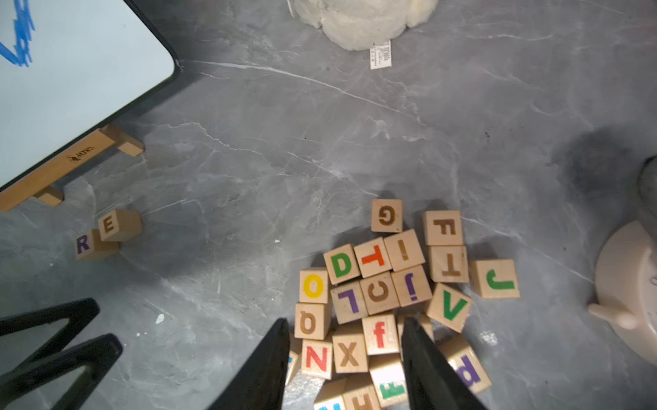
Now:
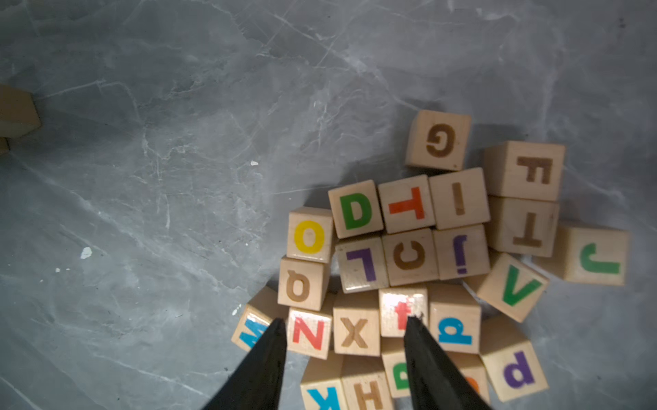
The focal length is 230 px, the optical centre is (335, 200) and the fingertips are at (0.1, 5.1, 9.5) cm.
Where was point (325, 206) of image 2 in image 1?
[323, 265]
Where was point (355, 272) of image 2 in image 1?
[345, 307]
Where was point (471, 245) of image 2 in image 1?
[416, 279]
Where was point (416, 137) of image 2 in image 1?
[372, 215]
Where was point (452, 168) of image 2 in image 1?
[396, 231]
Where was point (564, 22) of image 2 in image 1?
[454, 137]
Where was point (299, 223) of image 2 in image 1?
[306, 277]
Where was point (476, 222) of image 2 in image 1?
[417, 263]
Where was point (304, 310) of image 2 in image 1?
[313, 340]
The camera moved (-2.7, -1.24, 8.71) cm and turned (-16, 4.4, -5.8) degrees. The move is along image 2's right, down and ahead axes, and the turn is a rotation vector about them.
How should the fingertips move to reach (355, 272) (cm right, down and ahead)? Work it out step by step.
Match in image 1: (345, 307)
Lens distortion: small, but non-square pixels can throw off triangulation
Depth by eye ≈ 14.4 cm
Right of the camera ≈ 1.3 cm
Down from the camera ≈ 4.2 cm
From the fingertips = (right, down, depth) − fingertips = (1.3, 4.2, 14.4) − (0.1, 5.1, 9.5) = (1.2, -0.9, 4.9) cm
Would closing now pinch that exact spot? no
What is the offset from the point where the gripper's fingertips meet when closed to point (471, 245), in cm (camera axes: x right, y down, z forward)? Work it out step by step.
Match in image 1: (416, 279)
Lens distortion: small
Without the rotation = (416, 279) rotated by (16, -4.4, 5.8) degrees = (388, 217)
Parallax in x = 388 − 471 = -83 px
Pixels from centre = 388 − 335 = 53 px
Depth = (focal length × move right − pixels from centre × move ahead) / parallax = (230 × (-2.7) − 53 × 8.71) / (-83) = (-621 − 461.63) / (-83) = -1082.63 / (-83) = 13.0 cm
Right of the camera ≈ 7.6 cm
Down from the camera ≈ 2.4 cm
From the fingertips = (right, down, depth) − fingertips = (7.6, 2.4, 13.0) − (0.1, 5.1, 9.5) = (7.5, -2.7, 3.5) cm
Would closing now pinch that exact spot? no
